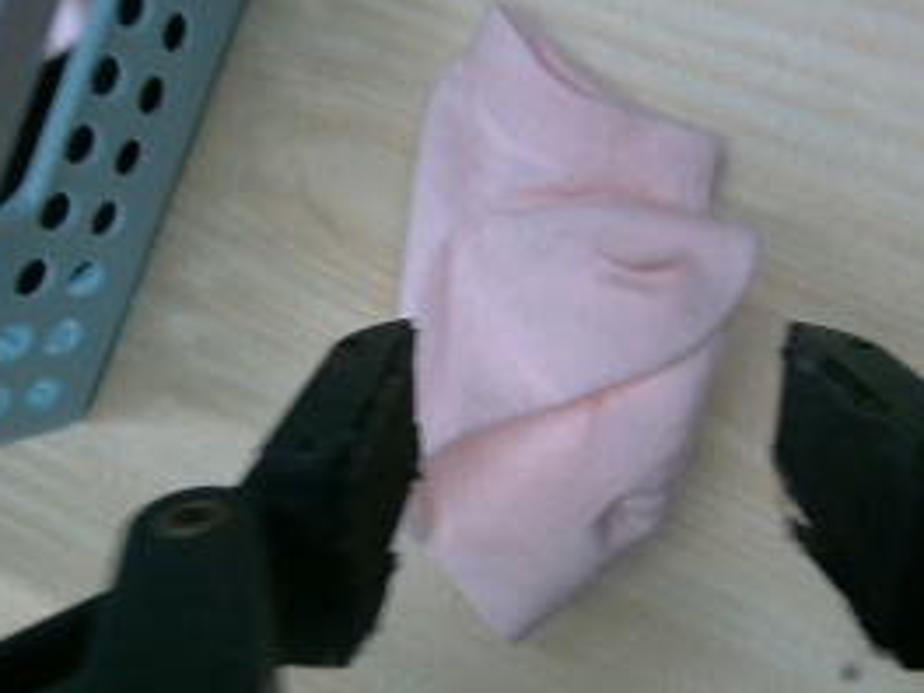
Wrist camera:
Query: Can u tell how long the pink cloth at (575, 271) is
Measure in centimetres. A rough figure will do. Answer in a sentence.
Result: Judging from the image, the pink cloth at (575, 271) is about 11 cm long.
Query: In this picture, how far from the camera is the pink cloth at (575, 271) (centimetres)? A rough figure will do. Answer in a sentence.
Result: Measured from the camera, the pink cloth at (575, 271) is 16 cm away.
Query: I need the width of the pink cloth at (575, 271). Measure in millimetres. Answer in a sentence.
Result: Width-wise, the pink cloth at (575, 271) comes in at 72 mm.
